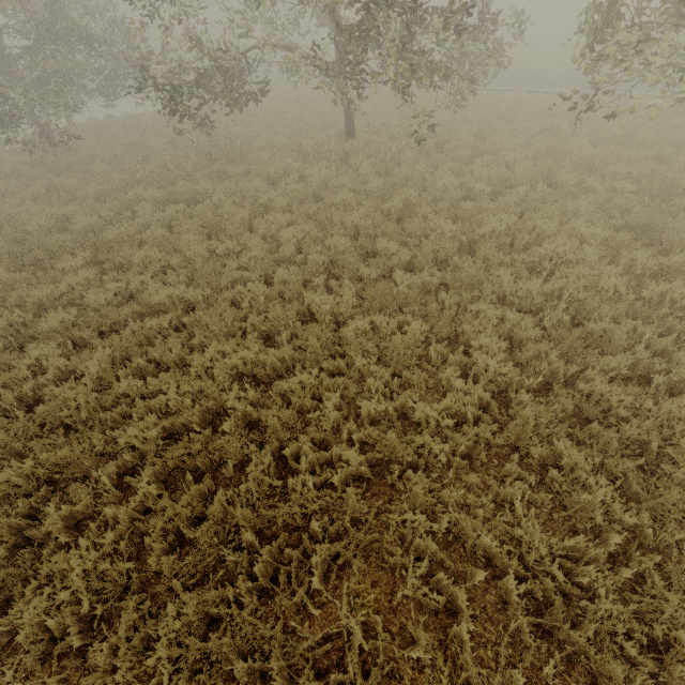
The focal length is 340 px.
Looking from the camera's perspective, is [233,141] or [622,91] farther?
[622,91]

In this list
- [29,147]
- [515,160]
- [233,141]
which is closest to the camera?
[515,160]

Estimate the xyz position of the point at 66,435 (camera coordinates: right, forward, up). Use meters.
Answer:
(-3.92, 4.87, -1.32)

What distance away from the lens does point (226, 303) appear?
21.7ft

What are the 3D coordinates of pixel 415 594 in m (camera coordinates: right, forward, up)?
(0.70, 3.29, -2.42)

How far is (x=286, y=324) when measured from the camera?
20.6 ft

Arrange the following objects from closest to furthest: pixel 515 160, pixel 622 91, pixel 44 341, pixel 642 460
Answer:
pixel 642 460 → pixel 44 341 → pixel 515 160 → pixel 622 91

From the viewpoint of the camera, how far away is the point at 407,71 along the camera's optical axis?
7.68 meters

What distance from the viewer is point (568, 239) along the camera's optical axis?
6922 mm

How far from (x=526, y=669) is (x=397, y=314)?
4.78 meters

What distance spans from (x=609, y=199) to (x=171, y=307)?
1017 cm

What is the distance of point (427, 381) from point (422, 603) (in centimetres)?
278

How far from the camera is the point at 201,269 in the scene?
7.34m

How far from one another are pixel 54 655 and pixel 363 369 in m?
4.36

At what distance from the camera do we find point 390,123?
15781 mm

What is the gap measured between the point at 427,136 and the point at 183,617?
15.8 metres

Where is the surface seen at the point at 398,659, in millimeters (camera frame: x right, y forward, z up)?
(458, 2791, -2586)

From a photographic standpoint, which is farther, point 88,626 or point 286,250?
point 286,250

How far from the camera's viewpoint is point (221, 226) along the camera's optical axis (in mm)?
9234

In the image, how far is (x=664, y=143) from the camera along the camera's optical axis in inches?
401

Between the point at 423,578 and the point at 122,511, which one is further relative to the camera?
the point at 122,511

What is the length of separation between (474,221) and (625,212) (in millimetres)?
3573

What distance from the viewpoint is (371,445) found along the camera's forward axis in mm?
4570
